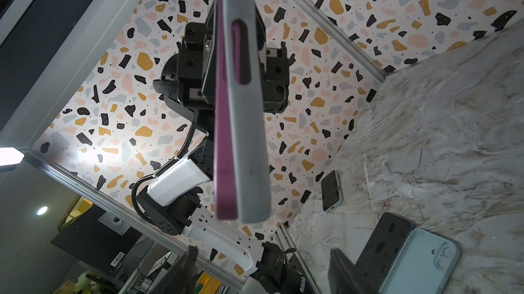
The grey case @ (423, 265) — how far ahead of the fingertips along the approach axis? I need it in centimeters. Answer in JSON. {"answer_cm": 14.0}
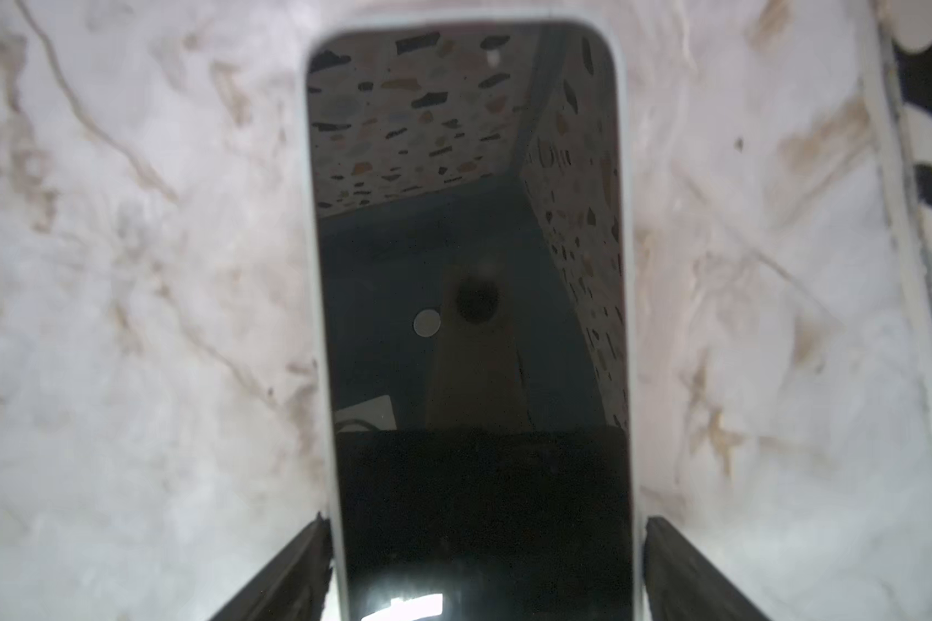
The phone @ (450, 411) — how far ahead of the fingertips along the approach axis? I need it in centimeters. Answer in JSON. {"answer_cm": 0.9}
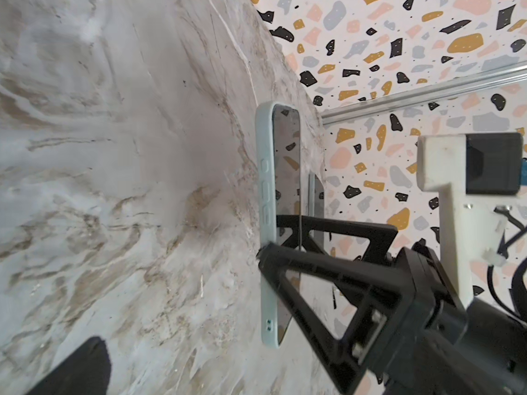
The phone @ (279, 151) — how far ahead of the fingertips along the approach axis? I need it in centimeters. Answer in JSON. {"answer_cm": 14.3}
